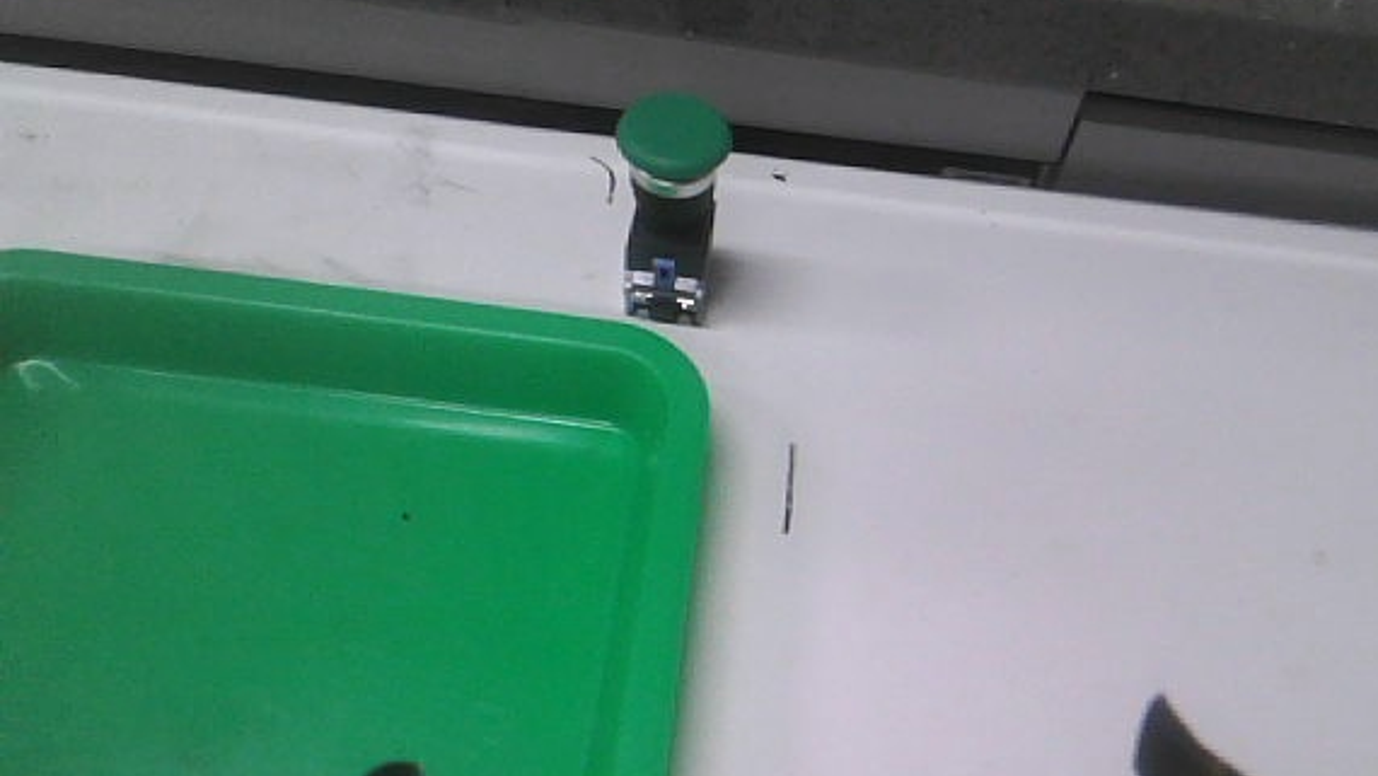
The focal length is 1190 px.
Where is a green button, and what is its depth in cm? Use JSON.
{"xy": [673, 134], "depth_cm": 39.3}
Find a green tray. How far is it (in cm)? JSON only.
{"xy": [325, 533], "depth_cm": 38.0}
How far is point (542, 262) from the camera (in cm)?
45.7
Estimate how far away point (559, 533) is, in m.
0.39
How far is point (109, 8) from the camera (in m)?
0.47
